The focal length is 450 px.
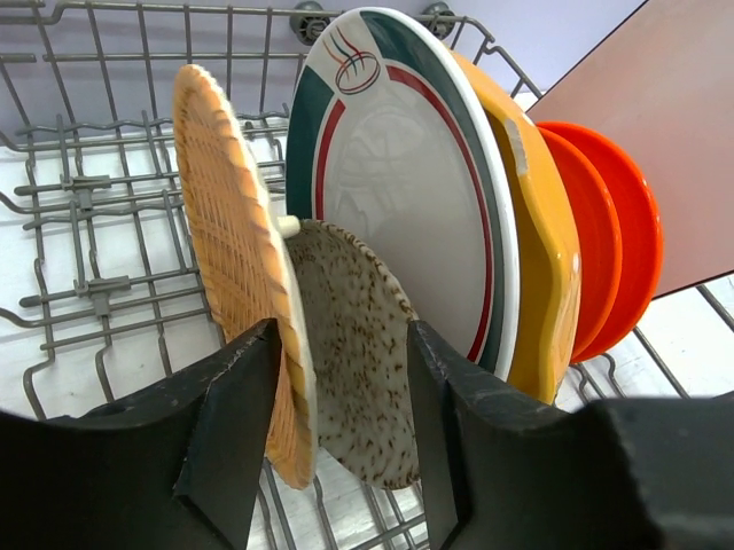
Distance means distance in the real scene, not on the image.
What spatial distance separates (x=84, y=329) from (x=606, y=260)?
0.287 m

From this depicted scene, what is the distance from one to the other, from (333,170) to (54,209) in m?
0.191

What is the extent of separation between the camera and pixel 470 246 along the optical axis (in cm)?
16.0

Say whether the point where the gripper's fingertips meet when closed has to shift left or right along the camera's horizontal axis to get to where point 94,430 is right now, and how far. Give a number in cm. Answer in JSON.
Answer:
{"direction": "left", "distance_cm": 2.2}

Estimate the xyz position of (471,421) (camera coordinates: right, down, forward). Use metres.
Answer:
(0.016, 0.021, 0.065)

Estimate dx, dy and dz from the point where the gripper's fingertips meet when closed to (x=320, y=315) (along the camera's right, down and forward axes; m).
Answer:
(-0.014, 0.002, 0.084)

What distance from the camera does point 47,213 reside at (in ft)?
0.969

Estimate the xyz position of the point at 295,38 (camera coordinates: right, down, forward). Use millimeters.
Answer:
(-50, -192, 356)

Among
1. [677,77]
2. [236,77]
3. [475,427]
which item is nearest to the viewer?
[475,427]

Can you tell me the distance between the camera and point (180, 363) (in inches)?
10.42

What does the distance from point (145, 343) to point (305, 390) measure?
170 millimetres

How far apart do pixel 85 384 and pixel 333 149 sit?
0.190m

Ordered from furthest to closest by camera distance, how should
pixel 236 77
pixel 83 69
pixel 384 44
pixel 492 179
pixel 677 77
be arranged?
pixel 236 77 → pixel 83 69 → pixel 677 77 → pixel 384 44 → pixel 492 179

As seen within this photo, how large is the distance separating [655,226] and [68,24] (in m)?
0.365

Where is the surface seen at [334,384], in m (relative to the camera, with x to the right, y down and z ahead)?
(-0.012, 0.052, 0.224)

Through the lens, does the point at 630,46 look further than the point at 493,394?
Yes

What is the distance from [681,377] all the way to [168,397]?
403mm

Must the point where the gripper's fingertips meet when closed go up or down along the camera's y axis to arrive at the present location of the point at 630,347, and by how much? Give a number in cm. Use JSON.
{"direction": "down", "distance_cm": 3.8}

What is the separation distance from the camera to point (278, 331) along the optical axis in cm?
14.0

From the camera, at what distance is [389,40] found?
167mm

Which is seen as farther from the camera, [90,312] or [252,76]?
[252,76]

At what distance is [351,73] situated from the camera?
208 millimetres

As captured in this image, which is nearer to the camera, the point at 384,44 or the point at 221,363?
the point at 221,363

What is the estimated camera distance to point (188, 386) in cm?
8.7

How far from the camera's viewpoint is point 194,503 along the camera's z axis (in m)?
0.074

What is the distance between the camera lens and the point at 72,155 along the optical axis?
0.325 metres

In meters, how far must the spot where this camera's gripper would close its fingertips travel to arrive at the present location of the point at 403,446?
0.059
